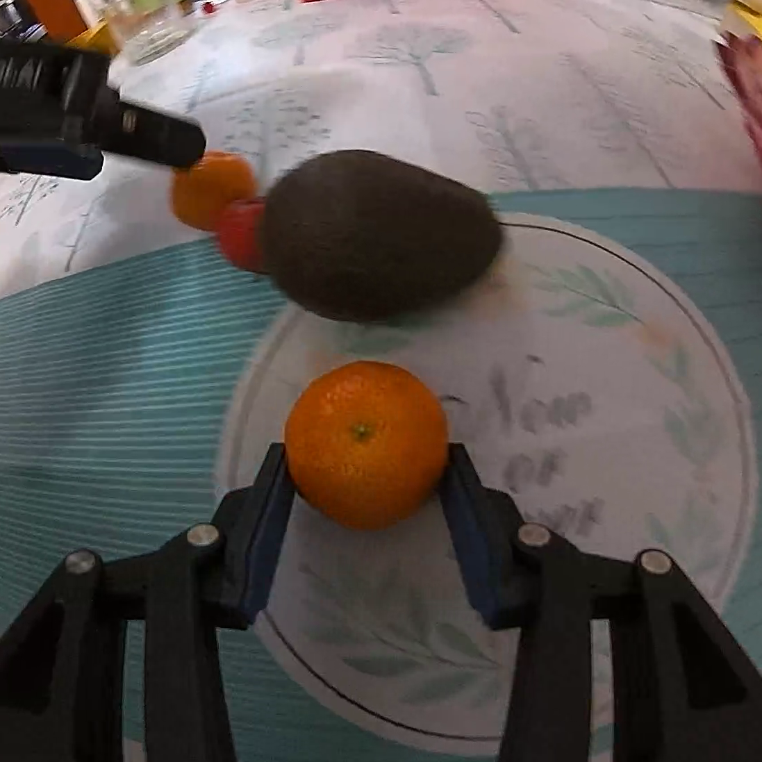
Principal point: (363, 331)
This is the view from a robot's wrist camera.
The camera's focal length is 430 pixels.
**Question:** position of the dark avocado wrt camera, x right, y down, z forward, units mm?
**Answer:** [4, -31, 117]

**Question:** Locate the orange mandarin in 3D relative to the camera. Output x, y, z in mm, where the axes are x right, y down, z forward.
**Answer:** [0, 24, 98]

